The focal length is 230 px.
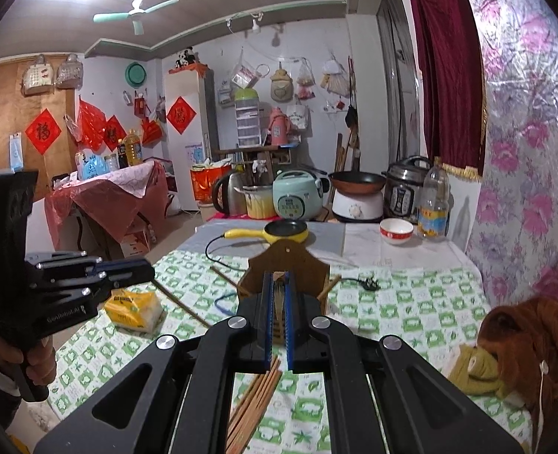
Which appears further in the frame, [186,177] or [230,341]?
[186,177]

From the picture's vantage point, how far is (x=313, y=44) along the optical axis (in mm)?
1858

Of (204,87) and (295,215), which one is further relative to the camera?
(204,87)

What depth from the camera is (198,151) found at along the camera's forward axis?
7.695 feet

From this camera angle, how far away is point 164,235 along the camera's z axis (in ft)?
7.020

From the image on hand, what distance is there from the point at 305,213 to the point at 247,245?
0.293 metres

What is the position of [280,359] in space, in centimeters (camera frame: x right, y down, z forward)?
(0.2, 23.8, 36.3)

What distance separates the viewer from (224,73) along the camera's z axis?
7.256 feet

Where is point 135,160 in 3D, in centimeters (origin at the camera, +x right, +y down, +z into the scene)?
(-120.6, -54.3, 158.8)

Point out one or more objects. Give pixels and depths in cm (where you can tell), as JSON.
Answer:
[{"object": "bottle", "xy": [433, 204], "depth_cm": 65.2}, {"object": "brown plush toy", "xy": [510, 346]}, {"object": "brown wooden utensil holder", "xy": [290, 264], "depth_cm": 38.6}, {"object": "white bowl", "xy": [396, 230], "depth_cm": 68.9}, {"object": "yellow pan", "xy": [284, 232]}, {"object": "yellow tissue pack", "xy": [134, 309], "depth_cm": 39.7}]

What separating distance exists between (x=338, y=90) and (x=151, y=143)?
243.2 centimetres

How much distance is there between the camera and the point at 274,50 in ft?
6.509

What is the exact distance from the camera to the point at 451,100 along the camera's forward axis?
63.1 centimetres

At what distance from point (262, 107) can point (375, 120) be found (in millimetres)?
1217

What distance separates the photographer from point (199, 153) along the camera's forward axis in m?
2.347

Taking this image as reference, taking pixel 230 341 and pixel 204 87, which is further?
pixel 204 87

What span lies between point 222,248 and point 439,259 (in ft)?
2.344

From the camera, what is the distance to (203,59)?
2.172 meters
